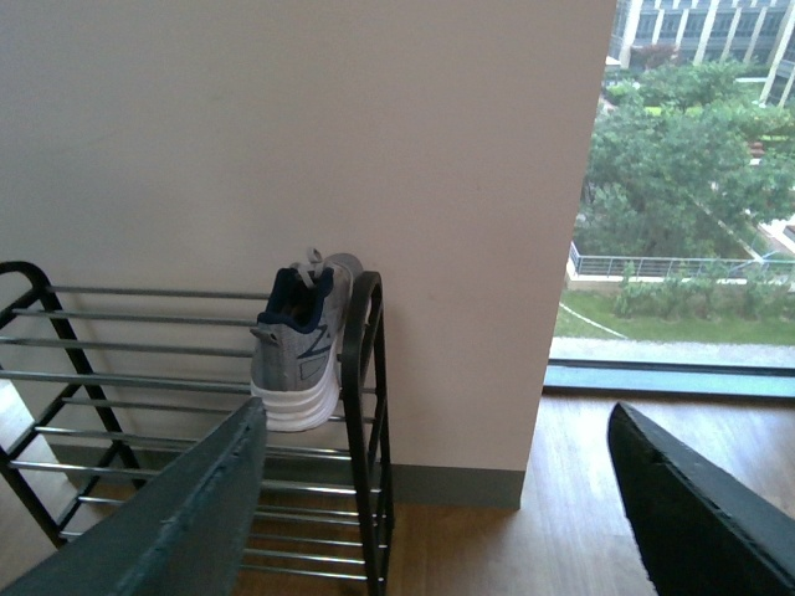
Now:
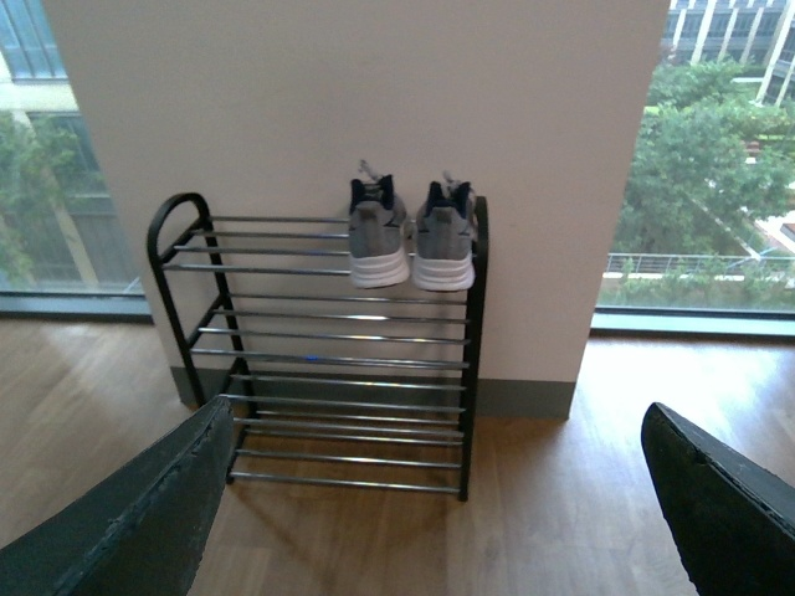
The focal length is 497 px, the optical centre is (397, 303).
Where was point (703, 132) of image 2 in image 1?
[710, 134]
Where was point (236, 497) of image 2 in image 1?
hidden
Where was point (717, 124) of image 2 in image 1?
[724, 127]
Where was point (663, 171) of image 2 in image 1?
[667, 173]
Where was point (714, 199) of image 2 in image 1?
[718, 202]
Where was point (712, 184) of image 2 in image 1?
[715, 186]
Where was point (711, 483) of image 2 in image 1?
on the gripper
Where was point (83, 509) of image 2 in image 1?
on the gripper
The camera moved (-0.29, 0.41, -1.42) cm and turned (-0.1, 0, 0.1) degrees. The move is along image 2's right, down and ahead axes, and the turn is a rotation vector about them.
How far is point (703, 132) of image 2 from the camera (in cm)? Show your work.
In image 1: (710, 134)
Lens distortion: small
Corrected for the turn = (710, 134) rotated by (0.1, 0, -0.1) degrees = (710, 132)
Disparity in x = 710 - 703 = 7 px, too small to triangulate
Estimated depth ≈ 111.5 cm
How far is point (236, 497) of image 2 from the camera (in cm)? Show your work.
In image 1: hidden, so can't triangulate
Estimated depth ≈ 90.8 cm
